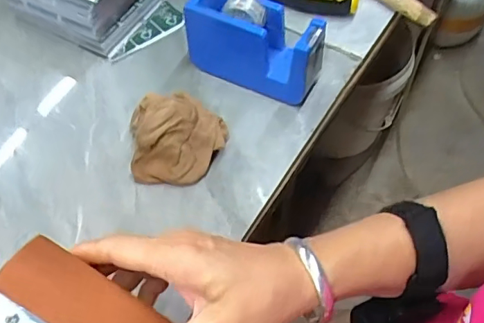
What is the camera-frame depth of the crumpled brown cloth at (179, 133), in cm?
45.1
